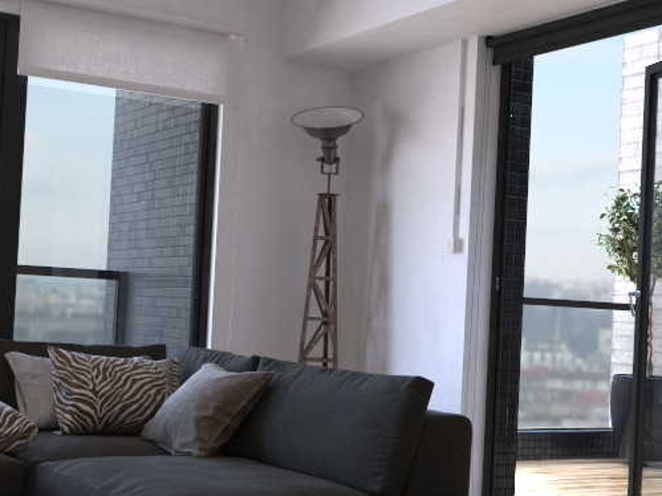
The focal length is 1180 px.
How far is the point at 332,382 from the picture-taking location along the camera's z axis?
3624mm

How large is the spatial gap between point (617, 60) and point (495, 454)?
4006 cm

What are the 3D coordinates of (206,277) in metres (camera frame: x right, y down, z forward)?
(-0.57, 0.14, 5.42)

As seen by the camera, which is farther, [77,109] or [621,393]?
[621,393]

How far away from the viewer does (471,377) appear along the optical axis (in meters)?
4.90

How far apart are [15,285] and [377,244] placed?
1647mm

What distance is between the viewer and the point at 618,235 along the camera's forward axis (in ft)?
28.2

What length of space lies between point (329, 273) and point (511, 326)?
925 mm

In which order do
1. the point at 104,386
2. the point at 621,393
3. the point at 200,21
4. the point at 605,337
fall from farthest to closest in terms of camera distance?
the point at 605,337 > the point at 621,393 > the point at 200,21 > the point at 104,386

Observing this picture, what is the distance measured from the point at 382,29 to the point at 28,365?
6.52 feet

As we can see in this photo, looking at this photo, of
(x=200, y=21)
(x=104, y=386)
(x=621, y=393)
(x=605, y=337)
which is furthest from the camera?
(x=605, y=337)

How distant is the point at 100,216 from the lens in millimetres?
5204

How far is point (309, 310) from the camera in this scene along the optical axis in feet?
18.5

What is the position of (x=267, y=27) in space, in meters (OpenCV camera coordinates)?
(-0.30, -1.04, 5.56)

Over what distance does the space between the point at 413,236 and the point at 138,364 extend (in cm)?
149

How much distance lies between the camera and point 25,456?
12.5 feet

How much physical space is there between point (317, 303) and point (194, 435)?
170 cm

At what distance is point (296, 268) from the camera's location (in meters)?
5.61

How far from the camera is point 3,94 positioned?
4.96 m

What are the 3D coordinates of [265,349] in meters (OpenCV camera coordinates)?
(-0.31, 0.48, 5.52)

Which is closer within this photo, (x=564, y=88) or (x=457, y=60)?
(x=457, y=60)

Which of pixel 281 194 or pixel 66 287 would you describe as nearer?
pixel 66 287

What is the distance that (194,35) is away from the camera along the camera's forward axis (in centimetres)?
536
